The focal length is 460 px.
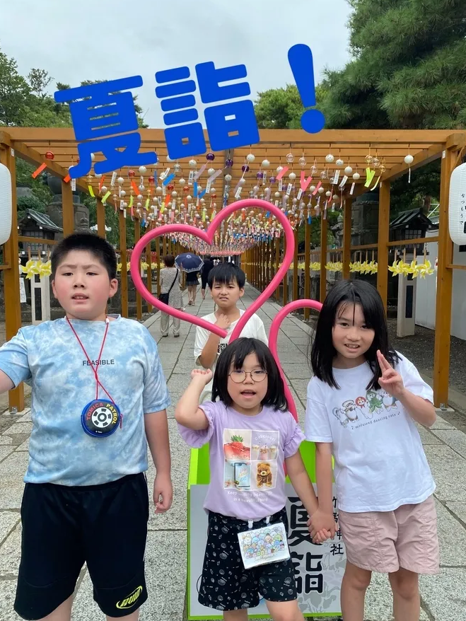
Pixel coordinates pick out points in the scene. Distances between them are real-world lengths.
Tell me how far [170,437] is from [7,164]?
307 centimetres

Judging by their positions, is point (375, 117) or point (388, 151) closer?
point (388, 151)

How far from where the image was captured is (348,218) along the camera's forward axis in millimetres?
7787

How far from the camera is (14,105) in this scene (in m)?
15.4

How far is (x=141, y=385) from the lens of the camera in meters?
1.53

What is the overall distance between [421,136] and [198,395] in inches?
161

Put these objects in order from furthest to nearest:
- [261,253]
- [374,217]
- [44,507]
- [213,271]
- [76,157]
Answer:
[261,253], [374,217], [76,157], [213,271], [44,507]

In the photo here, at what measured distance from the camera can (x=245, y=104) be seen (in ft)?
13.0

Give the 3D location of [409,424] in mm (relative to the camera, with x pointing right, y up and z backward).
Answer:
(633, -408, -1656)

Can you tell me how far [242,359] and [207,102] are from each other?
3048 millimetres

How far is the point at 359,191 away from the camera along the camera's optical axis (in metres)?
7.34

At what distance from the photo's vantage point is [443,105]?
5492mm

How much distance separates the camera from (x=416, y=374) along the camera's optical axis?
167cm

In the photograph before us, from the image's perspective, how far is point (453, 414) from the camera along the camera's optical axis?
4.76 meters

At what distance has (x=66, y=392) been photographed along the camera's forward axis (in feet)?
4.66

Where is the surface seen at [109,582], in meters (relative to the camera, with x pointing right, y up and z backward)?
(-0.38, -0.85, -1.44)

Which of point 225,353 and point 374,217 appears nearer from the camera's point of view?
point 225,353

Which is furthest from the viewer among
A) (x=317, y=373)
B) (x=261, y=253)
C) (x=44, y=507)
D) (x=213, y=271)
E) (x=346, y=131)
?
(x=261, y=253)

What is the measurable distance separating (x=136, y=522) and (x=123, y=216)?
8.72 metres

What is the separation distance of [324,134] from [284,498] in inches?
159

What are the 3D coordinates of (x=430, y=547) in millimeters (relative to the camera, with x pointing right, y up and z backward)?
(674, -807, -1563)

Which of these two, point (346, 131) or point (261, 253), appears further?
point (261, 253)

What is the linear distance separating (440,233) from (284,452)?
3.91m
